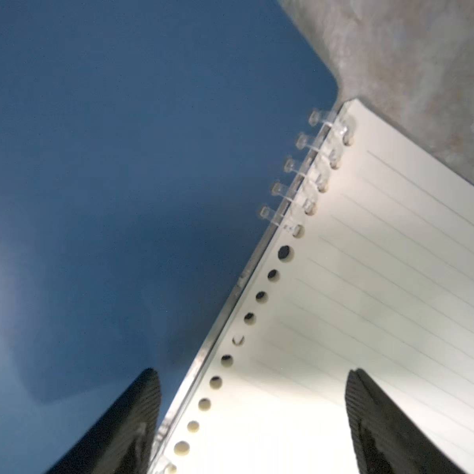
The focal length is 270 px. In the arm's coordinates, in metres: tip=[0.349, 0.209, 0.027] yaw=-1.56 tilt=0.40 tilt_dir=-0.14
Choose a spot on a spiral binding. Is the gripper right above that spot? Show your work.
Spiral binding: at (297, 176)
Spot straight below the gripper: (245, 352)
Offset right in the image ≈ 0.021 m
Offset up in the image ≈ 0.072 m
Image right, in the arm's axes = (cos(yaw), sin(yaw)) = (cos(-1.56), sin(-1.56)) = (0.011, -1.000)
Image up, in the arm's axes = (-sin(yaw), cos(yaw)) = (1.000, 0.011)
Move = offset right * image right + offset up * image up = 0.021 * (0.011, -1.000) + 0.072 * (1.000, 0.011) = (0.072, -0.020) m
New position = tip + move = (0.349, 0.209) + (0.072, -0.020) = (0.421, 0.189) m
Length of the move = sqrt(0.072^2 + (-0.020)^2) = 0.075 m
Lined up (within 0.02 m)? 0.075 >= 0.02, so no
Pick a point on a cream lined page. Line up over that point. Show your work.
Cream lined page: at (438, 287)
Spot straight below the gripper: (245, 352)
Offset right in the image ≈ 0.088 m
Offset up in the image ≈ 0.026 m
Image right, in the arm's axes = (cos(yaw), sin(yaw)) = (cos(-1.56), sin(-1.56)) = (0.011, -1.000)
Image up, in the arm's axes = (-sin(yaw), cos(yaw)) = (1.000, 0.011)
Move = offset right * image right + offset up * image up = 0.088 * (0.011, -1.000) + 0.026 * (1.000, 0.011) = (0.027, -0.088) m
New position = tip + move = (0.349, 0.209) + (0.027, -0.088) = (0.376, 0.121) m
Length of the move = sqrt(0.027^2 + (-0.088)^2) = 0.092 m
Lined up already (within 0.02 m)? 0.092 >= 0.02, so no
